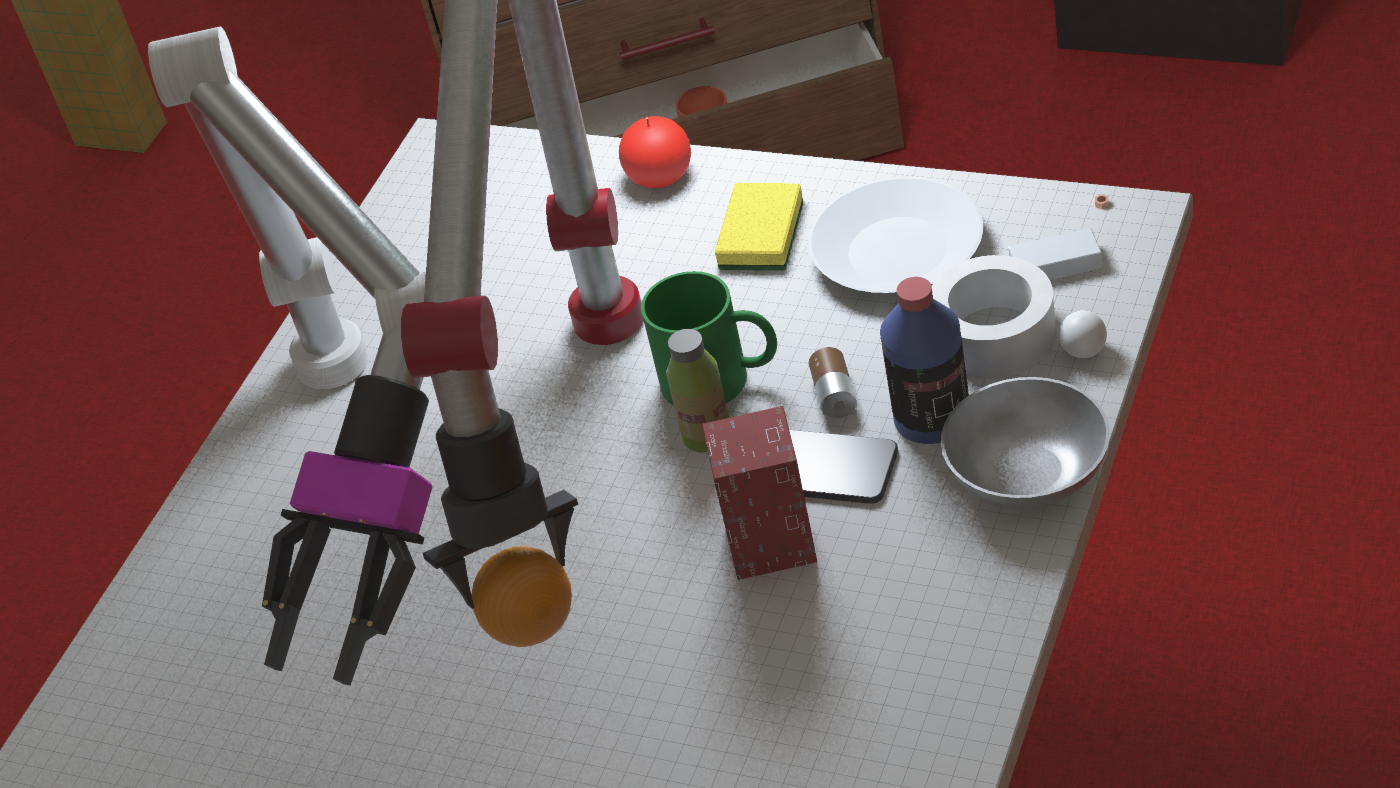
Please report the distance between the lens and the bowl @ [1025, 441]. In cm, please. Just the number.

213

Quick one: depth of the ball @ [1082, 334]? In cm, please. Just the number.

217

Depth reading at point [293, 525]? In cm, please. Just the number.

194

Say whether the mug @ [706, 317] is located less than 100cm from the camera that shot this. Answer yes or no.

No.

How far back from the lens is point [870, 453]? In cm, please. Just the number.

215

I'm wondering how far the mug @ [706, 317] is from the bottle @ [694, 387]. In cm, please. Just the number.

14

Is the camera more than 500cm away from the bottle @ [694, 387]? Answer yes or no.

No.

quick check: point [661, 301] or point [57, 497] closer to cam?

point [661, 301]

